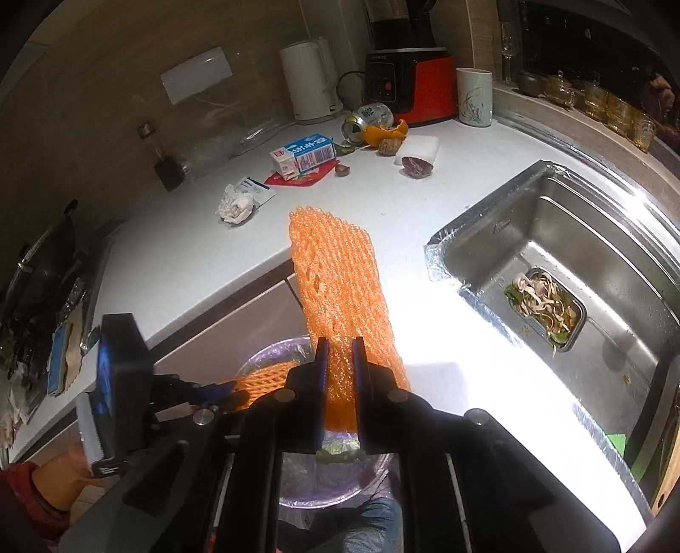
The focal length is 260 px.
At what distance from the camera does the milk carton at (304, 155) appear? A rough figure will do. Write numbers in words.

Four hundred nineteen millimetres

Which is at less depth: the white counter at (191, 255) or the tipped can at (368, 121)?

The white counter

How far does the steel sink at (552, 220) lie from the point of view of this shot? A rough figure will do. Write numbers in words.

Three hundred ninety-eight millimetres

Is the bin at (263, 357) or is the surface at (199, 95) the farther one from the camera?

The surface at (199, 95)

